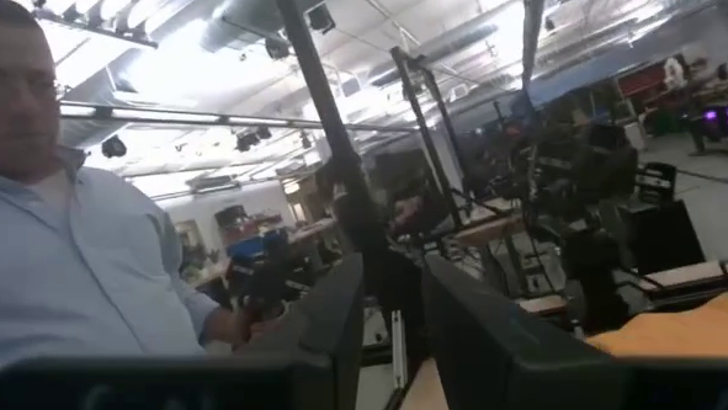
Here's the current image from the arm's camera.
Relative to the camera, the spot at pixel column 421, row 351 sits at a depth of 0.81 metres.
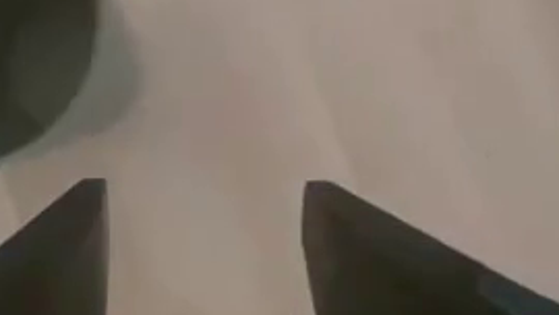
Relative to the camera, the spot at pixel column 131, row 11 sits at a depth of 0.28 metres.
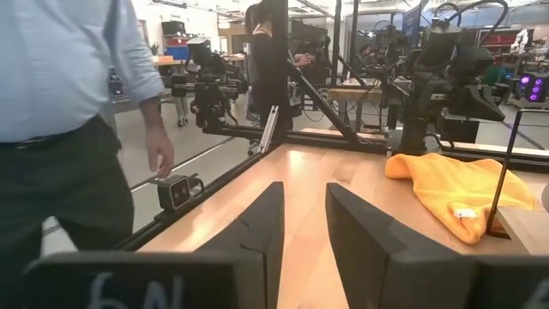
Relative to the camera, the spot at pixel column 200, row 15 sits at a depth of 4.10 metres.
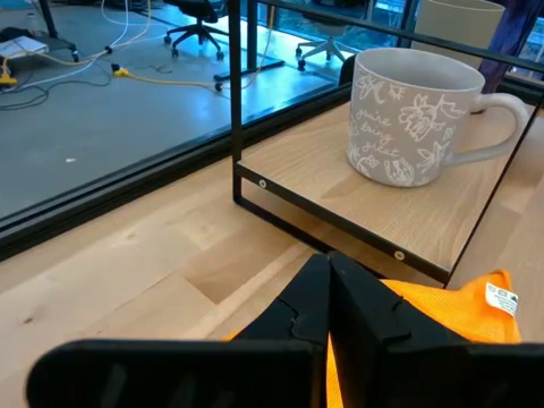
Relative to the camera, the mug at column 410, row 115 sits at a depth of 0.28 metres.
